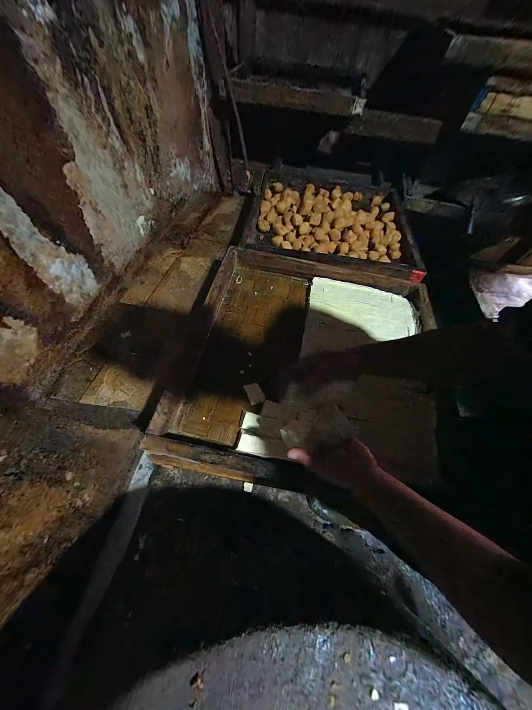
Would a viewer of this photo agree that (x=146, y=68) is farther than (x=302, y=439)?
Yes

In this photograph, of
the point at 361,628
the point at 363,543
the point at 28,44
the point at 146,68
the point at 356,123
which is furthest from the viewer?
the point at 356,123

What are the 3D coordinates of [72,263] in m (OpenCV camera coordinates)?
(-0.483, -0.230, 0.577)

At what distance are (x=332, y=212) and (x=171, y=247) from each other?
597 millimetres

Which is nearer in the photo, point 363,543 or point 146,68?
point 146,68

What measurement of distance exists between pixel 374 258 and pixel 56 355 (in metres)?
0.962

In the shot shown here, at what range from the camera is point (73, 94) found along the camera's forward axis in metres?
0.498

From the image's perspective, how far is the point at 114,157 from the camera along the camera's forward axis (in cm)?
63.4

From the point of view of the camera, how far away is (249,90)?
943mm

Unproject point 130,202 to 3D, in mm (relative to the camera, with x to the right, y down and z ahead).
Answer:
(-424, -475, 722)

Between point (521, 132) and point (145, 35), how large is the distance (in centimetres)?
134.6

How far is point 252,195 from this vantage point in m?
1.337

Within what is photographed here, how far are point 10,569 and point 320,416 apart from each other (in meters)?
0.852

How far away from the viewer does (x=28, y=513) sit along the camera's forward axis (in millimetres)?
594

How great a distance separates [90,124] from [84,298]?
16.13 inches

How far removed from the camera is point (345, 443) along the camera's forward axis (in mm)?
380

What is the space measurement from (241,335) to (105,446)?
0.659 meters

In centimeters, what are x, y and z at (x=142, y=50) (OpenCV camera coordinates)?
(-34.4, -84.9, 64.5)

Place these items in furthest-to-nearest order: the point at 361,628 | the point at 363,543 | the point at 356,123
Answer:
the point at 356,123
the point at 363,543
the point at 361,628

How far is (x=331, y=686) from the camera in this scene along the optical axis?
1.076 feet

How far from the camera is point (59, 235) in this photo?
527 mm

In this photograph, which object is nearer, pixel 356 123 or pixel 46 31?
pixel 46 31

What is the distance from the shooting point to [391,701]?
0.322m
